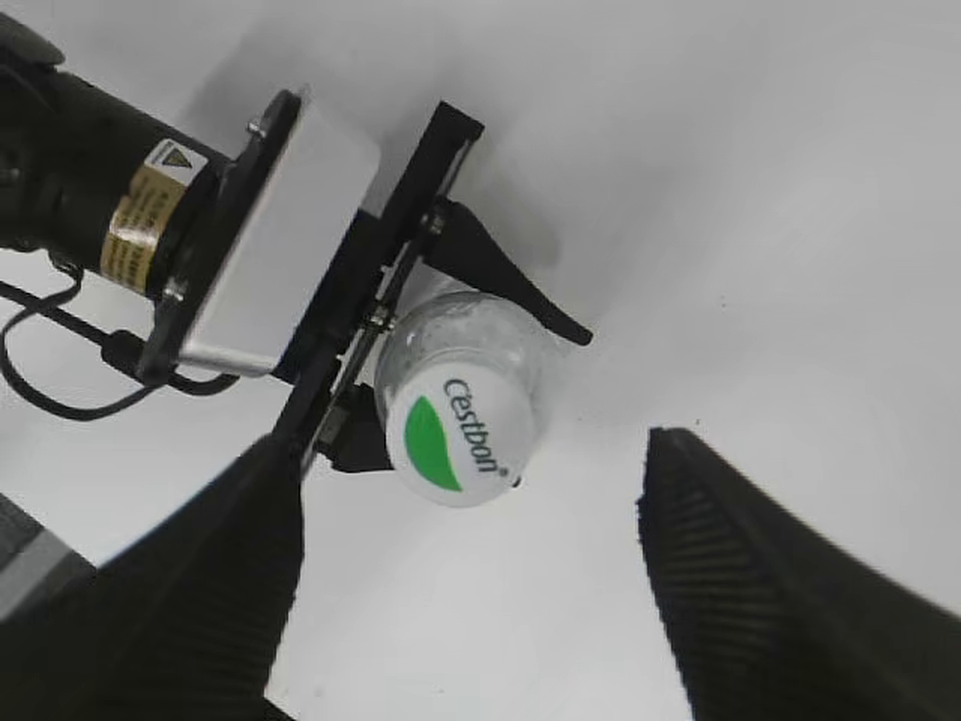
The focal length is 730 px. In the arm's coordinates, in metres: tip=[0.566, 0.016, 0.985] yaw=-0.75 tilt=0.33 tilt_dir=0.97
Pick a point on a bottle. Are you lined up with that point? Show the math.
Bottle: pixel (469, 364)
Spot straight below the gripper: (482, 435)
Gap right in the picture ≈ -0.003 m
Gap up in the picture ≈ 0.015 m
Picture right, in the arm's axes = (cos(yaw), sin(yaw)) = (cos(-0.75), sin(-0.75)) = (0.732, -0.682)
Picture up, in the arm's axes = (-sin(yaw), cos(yaw)) = (0.682, 0.732)
Move = gap right * picture right + gap up * picture up = -0.003 * (0.732, -0.682) + 0.015 * (0.682, 0.732) = (0.008, 0.013) m
Target = tip + move = (0.566, 0.016) + (0.008, 0.013) = (0.574, 0.029) m
Distance to move = sqrt(0.008^2 + 0.013^2) = 0.015 m
Lined up (within 0.02 m)? 0.015 < 0.02, so yes
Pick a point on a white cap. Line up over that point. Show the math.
White cap: pixel (461, 427)
Spot straight below the gripper: (482, 435)
Gap right in the picture ≈ -0.005 m
Gap up in the picture ≈ 0.002 m
Picture right, in the arm's axes = (cos(yaw), sin(yaw)) = (cos(-0.75), sin(-0.75)) = (0.732, -0.682)
Picture up, in the arm's axes = (-sin(yaw), cos(yaw)) = (0.682, 0.732)
Move = gap right * picture right + gap up * picture up = -0.005 * (0.732, -0.682) + 0.002 * (0.682, 0.732) = (-0.002, 0.005) m
Target = tip + move = (0.566, 0.016) + (-0.002, 0.005) = (0.564, 0.021) m
Distance to move = sqrt((-0.002)^2 + 0.005^2) = 0.005 m
Lined up before moving (within 0.02 m)? 0.005 < 0.02, so yes
